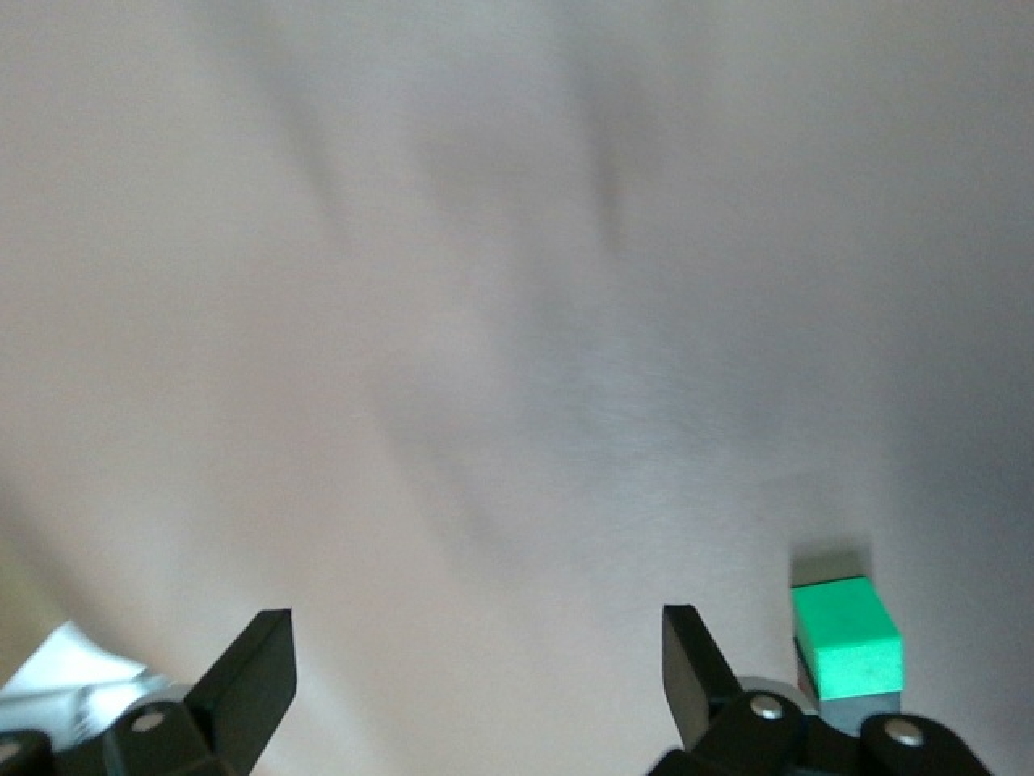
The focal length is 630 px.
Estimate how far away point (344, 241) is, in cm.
22.5
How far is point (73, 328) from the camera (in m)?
0.246
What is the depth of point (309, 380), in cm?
25.2
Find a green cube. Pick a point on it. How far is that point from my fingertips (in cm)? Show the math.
Where the fingertips would meet: at (479, 618), depth ~ 16.4 cm
Green cube: at (849, 639), depth ~ 26.0 cm
Ahead = object depth - fingertip depth = 26.0 - 16.4 = 9.6 cm
Right of the fingertips ~ 14.8 cm
Down from the fingertips ~ 4.5 cm
Total distance = sqrt(ahead**2 + right**2 + down**2) = sqrt(9.6**2 + 14.8**2 + 4.5**2) = 18.2 cm
